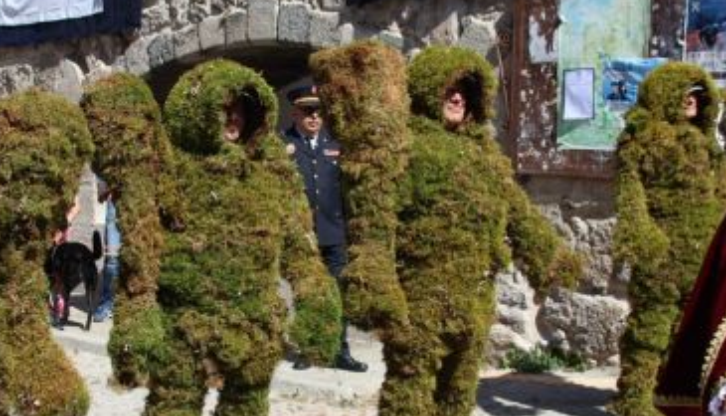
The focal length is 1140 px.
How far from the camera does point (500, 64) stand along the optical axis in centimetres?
914

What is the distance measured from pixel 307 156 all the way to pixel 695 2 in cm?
300

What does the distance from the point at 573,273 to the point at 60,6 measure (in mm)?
8473

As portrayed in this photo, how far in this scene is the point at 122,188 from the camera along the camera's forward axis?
15.4 ft

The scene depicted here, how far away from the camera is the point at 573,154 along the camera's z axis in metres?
8.79

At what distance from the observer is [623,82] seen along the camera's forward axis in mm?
8486

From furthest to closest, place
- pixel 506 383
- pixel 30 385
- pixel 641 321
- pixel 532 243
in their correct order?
pixel 506 383, pixel 641 321, pixel 532 243, pixel 30 385

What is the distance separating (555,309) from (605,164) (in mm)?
1253

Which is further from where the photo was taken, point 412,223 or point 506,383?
point 506,383

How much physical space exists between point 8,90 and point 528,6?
24.8ft

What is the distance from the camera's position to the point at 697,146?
6.89m

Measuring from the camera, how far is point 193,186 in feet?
15.8

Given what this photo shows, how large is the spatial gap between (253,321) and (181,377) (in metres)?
0.39

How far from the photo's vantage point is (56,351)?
3.98m

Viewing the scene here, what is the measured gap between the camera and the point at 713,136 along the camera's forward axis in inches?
278

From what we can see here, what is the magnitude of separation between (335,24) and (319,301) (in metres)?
5.45

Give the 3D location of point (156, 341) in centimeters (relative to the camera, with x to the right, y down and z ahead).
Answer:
(-86, 56, 467)

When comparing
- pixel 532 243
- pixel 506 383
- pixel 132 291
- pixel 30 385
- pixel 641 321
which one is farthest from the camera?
pixel 506 383

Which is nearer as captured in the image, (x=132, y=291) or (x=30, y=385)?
(x=30, y=385)

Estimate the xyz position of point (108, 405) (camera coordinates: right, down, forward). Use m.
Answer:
(-1.80, 1.39, 7.87)

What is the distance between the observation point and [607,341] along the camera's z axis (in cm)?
880

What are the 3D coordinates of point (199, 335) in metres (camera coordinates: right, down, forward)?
(-0.68, 0.53, 4.72)

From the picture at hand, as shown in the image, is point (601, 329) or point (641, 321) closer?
point (641, 321)
